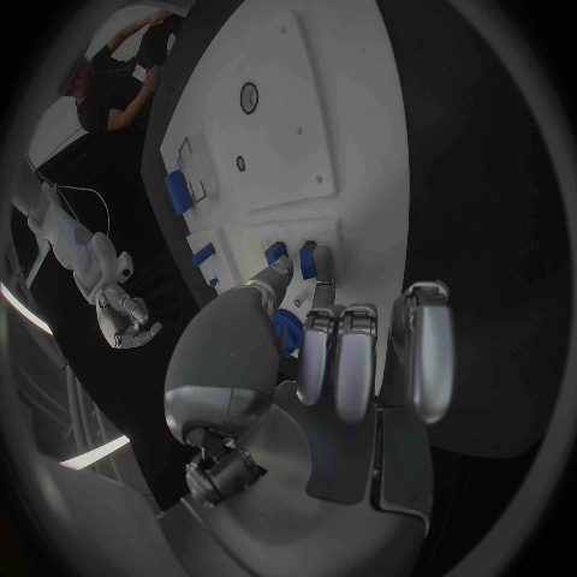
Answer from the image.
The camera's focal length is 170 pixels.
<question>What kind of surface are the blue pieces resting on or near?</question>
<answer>A white tabletop with white panels</answer>
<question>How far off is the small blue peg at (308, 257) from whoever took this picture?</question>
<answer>~12.8 centimeters</answer>
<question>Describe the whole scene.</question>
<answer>A grey robotic hand reaches over a white table that holds pale panels and several blue pieces. Another robotic arm and hand can be seen off to the left, and a person in dark clothing is near the top left corner. The edges of the view are dark and curved, as with a fisheye lens.</answer>
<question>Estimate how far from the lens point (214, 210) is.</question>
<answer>~21.7 centimeters</answer>
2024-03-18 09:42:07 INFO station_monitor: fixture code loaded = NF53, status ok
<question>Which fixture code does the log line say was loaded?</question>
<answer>NF53</answer>
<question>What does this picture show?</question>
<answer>A wide, round-edged view past a robot hand's metallic fingers toward a pale work surface with white panels and blue pieces.</answer>
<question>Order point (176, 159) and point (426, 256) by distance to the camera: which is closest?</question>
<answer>Point (426, 256)</answer>
